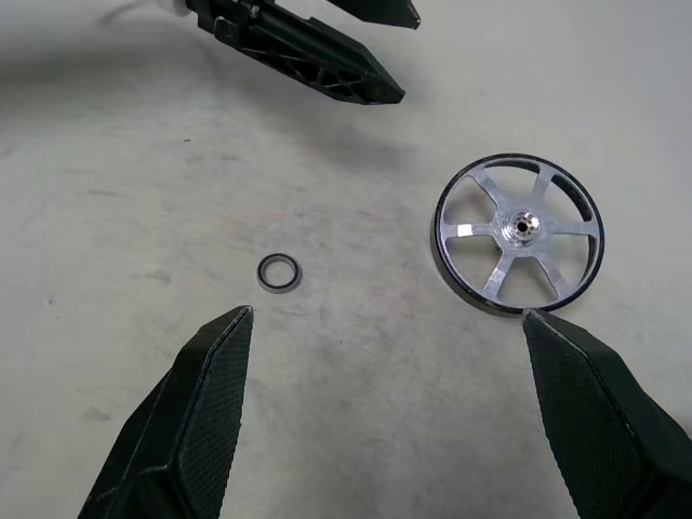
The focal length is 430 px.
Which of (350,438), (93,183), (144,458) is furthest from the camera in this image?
(93,183)

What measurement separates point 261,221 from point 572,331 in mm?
171

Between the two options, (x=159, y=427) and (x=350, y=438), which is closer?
(x=159, y=427)

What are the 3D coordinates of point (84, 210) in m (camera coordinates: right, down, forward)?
(-0.133, -0.026, 0.220)

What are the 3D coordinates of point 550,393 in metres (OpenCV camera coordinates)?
(0.044, 0.028, 0.089)

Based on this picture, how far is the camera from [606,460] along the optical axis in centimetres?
6.9

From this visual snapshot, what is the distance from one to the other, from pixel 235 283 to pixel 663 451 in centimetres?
17.8

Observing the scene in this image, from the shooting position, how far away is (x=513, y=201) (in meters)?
0.21

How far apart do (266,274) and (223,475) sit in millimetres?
140

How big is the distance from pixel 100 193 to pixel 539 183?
22.8 cm

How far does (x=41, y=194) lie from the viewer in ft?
0.72

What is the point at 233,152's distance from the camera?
24.2cm

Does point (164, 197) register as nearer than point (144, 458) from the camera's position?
No

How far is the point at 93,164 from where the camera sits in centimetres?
23.4

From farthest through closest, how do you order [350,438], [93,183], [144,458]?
[93,183]
[350,438]
[144,458]

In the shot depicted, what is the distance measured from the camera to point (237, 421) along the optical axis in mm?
89

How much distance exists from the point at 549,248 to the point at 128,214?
0.21 m

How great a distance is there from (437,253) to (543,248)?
0.05 metres

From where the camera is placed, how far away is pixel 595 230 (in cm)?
20.2

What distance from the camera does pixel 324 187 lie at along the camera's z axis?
0.24m

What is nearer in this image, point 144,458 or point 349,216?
point 144,458

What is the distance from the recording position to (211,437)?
74 mm

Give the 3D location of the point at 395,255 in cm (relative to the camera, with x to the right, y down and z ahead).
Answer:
(2.8, -0.2, 22.4)
